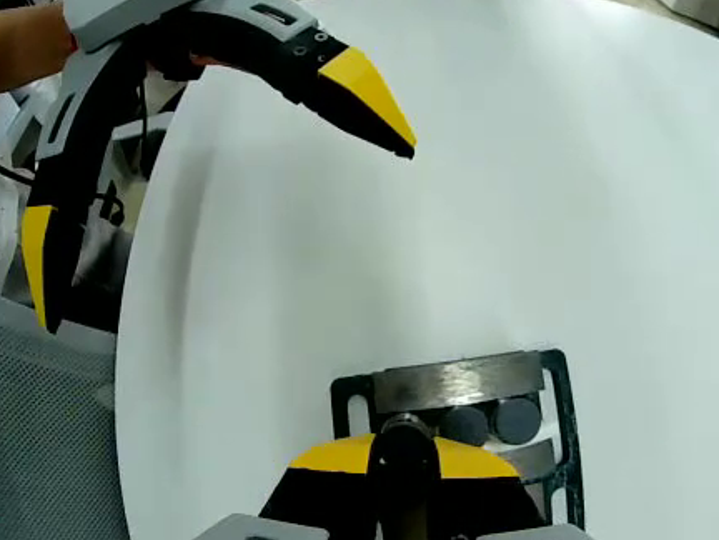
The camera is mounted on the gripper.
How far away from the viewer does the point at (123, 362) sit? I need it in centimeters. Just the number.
22.8
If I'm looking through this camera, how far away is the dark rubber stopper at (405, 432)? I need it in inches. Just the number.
4.6
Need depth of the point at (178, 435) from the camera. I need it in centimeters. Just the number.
20.1
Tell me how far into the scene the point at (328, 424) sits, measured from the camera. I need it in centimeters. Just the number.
19.2
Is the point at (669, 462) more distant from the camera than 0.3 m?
no
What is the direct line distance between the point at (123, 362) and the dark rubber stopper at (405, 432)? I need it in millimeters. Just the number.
232
